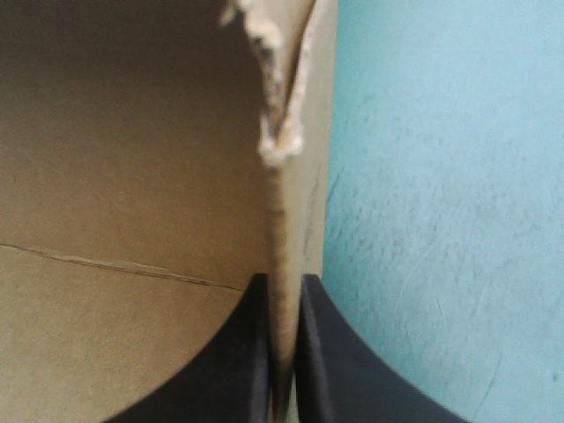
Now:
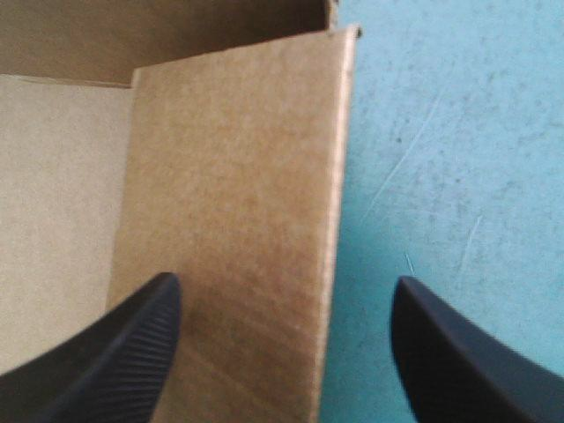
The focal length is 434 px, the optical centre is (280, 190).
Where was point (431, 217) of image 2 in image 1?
[456, 281]
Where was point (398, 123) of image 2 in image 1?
[434, 218]
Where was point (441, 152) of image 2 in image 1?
[462, 239]
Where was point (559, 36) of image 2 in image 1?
[539, 175]
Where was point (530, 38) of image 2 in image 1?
[520, 174]
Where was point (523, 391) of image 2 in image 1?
on the gripper
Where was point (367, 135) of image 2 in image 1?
[413, 224]
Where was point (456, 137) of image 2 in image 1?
[472, 231]
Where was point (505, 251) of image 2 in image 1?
[507, 309]
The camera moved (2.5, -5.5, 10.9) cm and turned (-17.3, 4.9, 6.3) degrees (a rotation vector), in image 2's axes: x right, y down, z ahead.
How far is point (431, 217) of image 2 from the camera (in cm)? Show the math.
In image 1: (456, 281)
Lens distortion: small
Without the rotation = (456, 281) rotated by (17.3, -4.9, -6.3) degrees = (414, 131)
Parallax in y = 131 - 217 = -86 px
Pixels from centre = 131 - 190 = -59 px
Depth = (focal length * move down - pixels from centre * move ahead) / parallax = (434 * (-5.5) - (-59) * 10.9) / (-86) = (-2387 - (-643.1)) / (-86) = -1743.9 / (-86) = 20.3 cm
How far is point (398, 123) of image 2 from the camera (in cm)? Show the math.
In image 1: (434, 218)
Lens distortion: small
Without the rotation = (434, 218) rotated by (17.3, -4.9, -6.3) degrees = (392, 71)
Parallax in y = 71 - 123 = -52 px
Pixels from centre = 71 - 190 = -119 px
Depth = (focal length * move down - pixels from centre * move ahead) / parallax = (434 * (-5.5) - (-119) * 10.9) / (-52) = (-2387 - (-1297.1)) / (-52) = -1089.9 / (-52) = 21.0 cm
